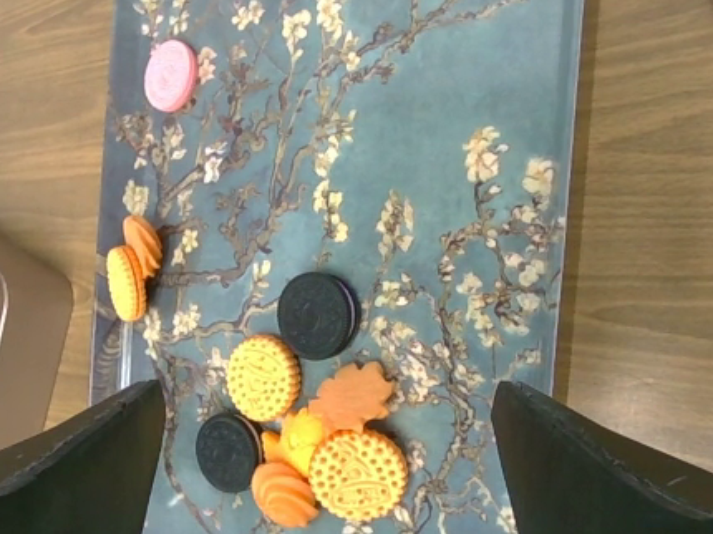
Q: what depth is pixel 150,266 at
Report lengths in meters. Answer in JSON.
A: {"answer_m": 0.398}
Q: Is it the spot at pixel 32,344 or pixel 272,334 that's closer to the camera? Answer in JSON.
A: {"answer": "pixel 272,334"}
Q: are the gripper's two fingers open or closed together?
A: open
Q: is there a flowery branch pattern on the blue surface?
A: yes, there is
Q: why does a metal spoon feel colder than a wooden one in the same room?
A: metal conducts heat away from your hand faster than wood does.
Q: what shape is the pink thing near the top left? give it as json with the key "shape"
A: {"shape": "round"}
